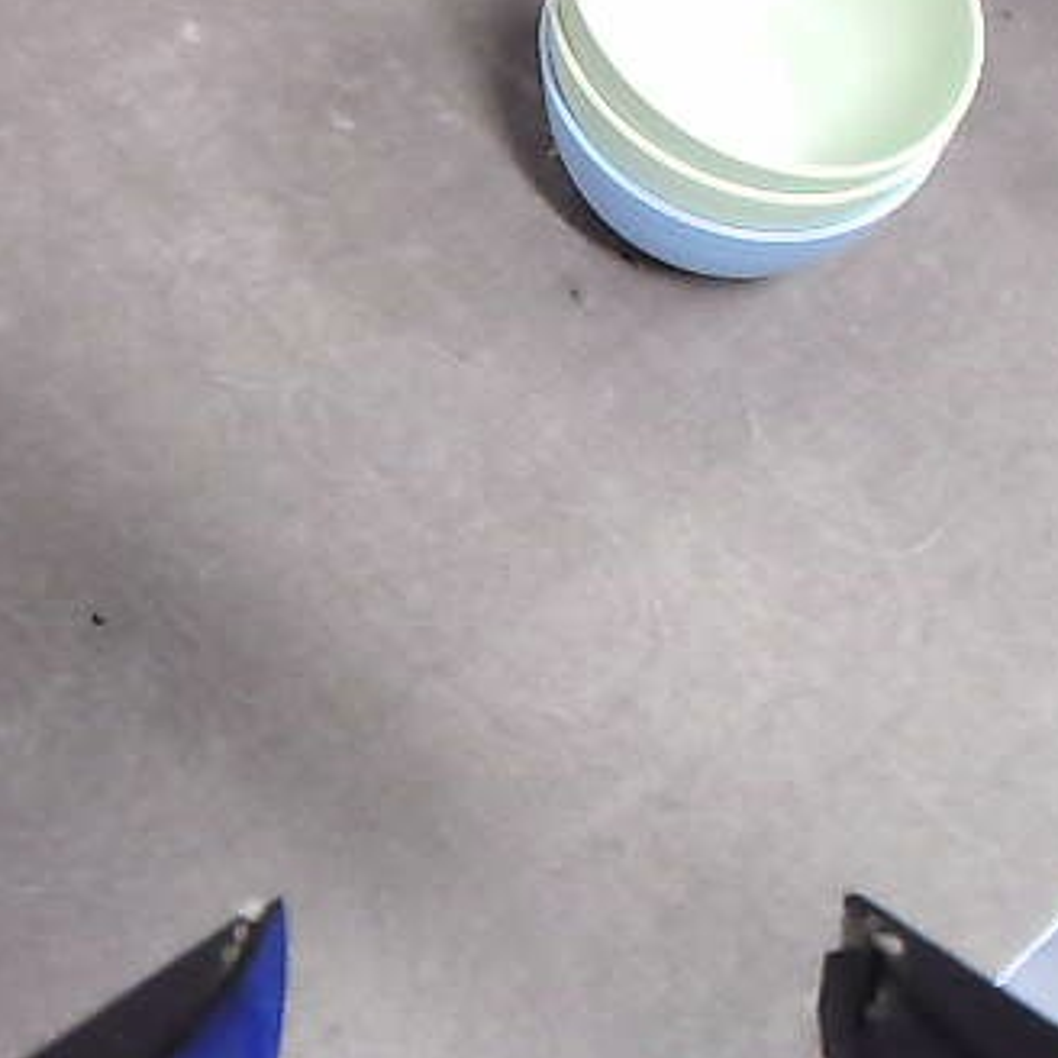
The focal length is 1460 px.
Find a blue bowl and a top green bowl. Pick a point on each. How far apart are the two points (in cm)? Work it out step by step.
Blue bowl: pixel (698, 246), depth ≈ 47.9 cm
Top green bowl: pixel (782, 30), depth ≈ 50.9 cm
Offset in the image plane ≈ 8.9 cm
Depth offset = 50.9 - 47.9 = 3.0 cm
Total distance = √(offset in the image plane² + depth offset²) = √(8.9² + 3.0²) = 9.4 cm
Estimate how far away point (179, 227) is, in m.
0.485
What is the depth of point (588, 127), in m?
0.465
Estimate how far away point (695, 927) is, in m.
0.430
